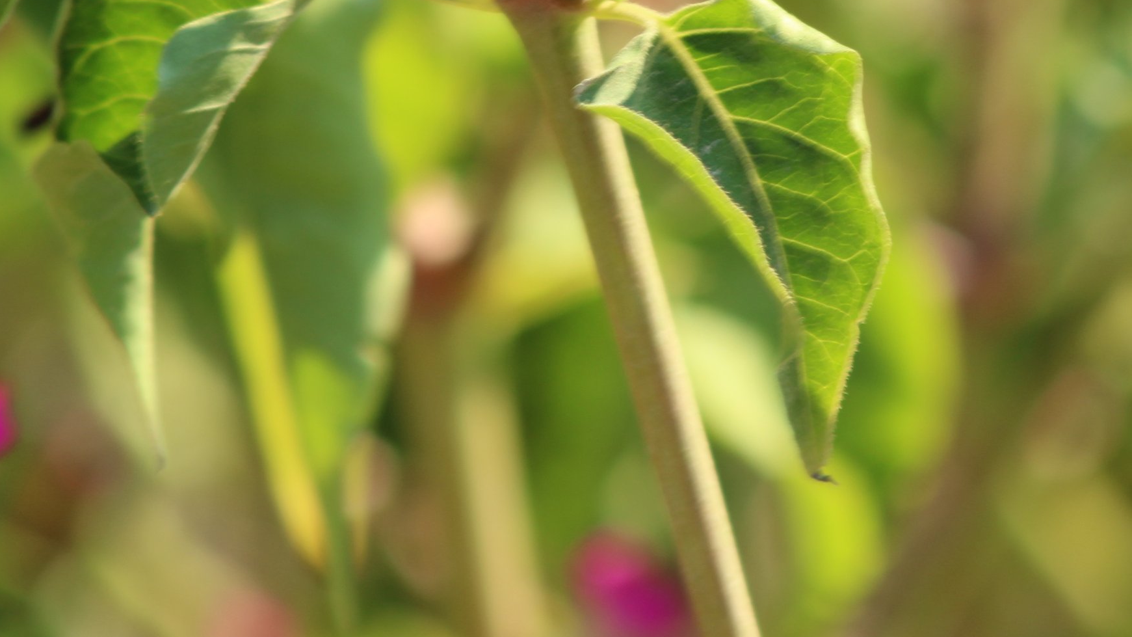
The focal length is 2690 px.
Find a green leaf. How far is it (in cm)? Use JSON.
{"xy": [311, 259], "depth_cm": 31.7}
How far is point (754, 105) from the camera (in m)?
0.238
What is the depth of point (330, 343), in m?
0.314
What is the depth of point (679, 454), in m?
0.238
